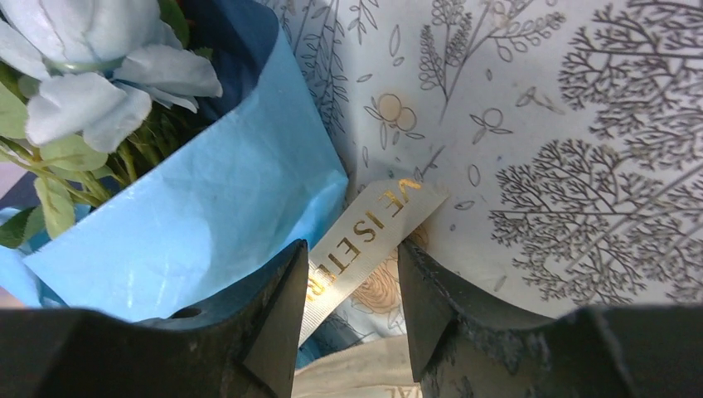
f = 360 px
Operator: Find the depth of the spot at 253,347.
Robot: Looks like 6.9 centimetres.
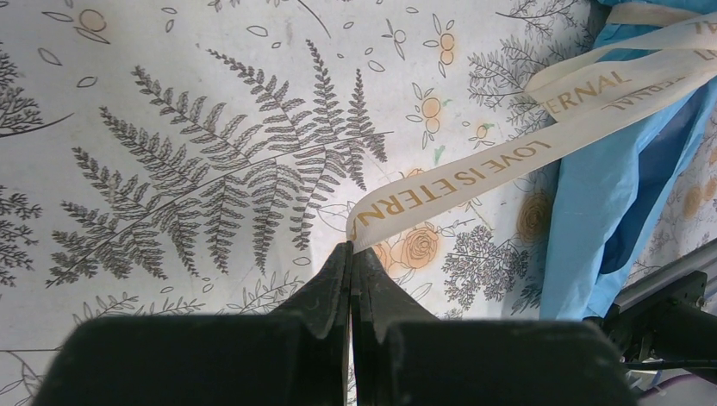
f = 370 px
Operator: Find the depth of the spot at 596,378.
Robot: Looks like 3.0 centimetres.
